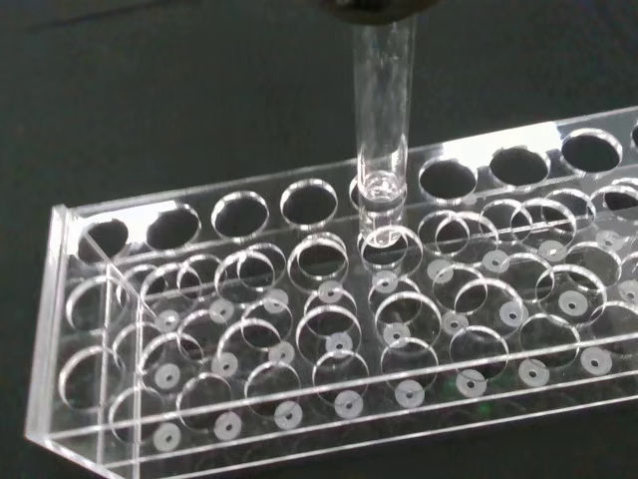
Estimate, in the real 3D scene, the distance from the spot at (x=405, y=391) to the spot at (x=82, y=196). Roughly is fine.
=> 19 centimeters.
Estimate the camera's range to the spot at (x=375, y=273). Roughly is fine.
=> 21 centimeters.
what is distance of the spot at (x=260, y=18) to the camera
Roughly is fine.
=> 37 centimeters.
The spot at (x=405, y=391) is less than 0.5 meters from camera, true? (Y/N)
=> Y.
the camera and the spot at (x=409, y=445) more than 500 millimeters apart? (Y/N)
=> N.
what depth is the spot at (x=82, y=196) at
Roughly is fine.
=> 31 centimeters.
